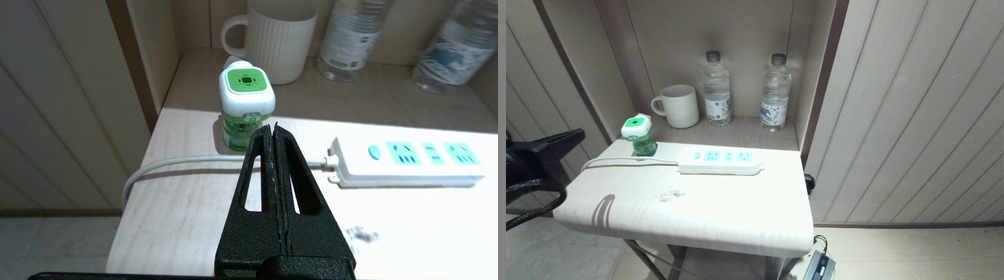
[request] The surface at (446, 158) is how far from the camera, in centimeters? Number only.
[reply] 26
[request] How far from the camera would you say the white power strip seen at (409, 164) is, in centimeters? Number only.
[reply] 25
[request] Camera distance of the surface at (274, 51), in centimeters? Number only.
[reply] 33
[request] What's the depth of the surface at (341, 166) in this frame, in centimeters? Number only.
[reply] 26
